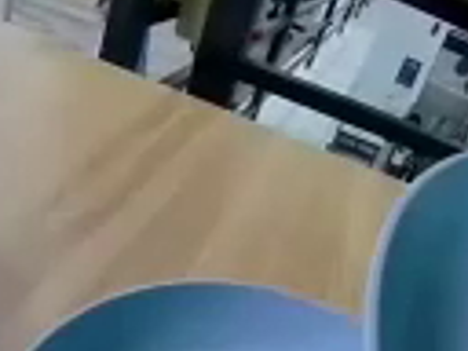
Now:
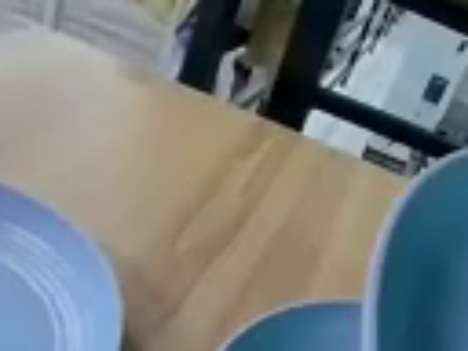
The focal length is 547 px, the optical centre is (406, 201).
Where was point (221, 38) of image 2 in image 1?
[143, 10]
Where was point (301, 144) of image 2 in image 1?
[216, 118]
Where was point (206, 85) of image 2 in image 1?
[130, 62]
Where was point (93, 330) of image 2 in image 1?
out of view
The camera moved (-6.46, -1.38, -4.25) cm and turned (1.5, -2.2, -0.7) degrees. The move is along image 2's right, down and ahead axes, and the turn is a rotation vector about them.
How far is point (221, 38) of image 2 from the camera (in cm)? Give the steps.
Match in image 1: (143, 10)
Lens distortion: too large to triangulate
Depth ≈ 76.7 cm
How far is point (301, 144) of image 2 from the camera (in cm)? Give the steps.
Match in image 1: (216, 118)
Lens distortion: too large to triangulate
Depth ≈ 64.4 cm
